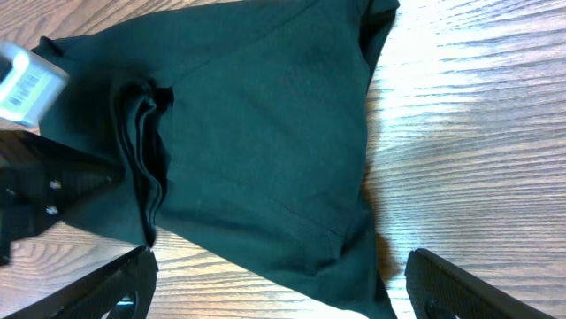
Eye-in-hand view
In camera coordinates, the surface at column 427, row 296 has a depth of 0.082 meters.
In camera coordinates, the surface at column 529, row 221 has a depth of 0.189 meters.
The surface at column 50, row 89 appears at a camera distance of 0.181 meters.
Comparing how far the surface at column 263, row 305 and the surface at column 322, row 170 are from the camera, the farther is the surface at column 263, row 305.
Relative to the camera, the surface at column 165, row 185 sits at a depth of 0.293 meters.
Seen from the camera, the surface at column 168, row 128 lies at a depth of 0.275 meters.
